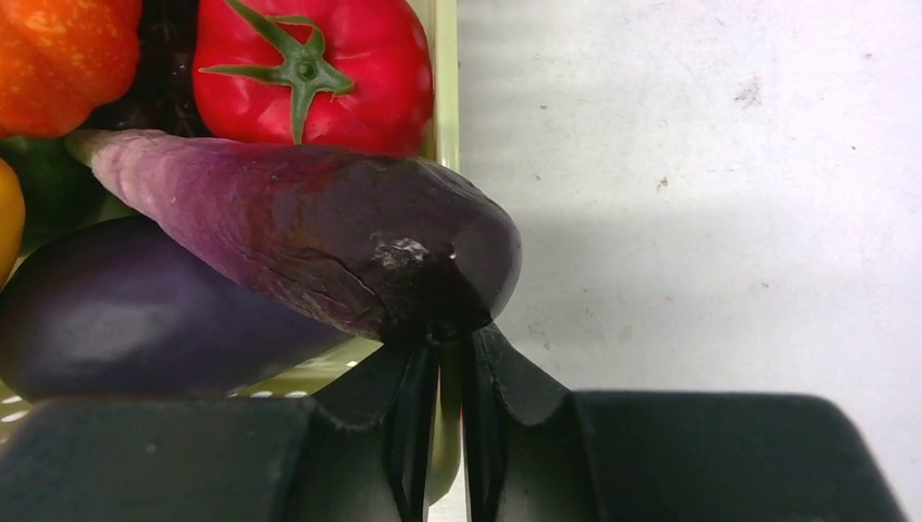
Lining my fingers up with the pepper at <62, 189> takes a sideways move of 12.8 centimeters left.
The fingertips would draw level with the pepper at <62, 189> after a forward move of 3.5 centimeters.
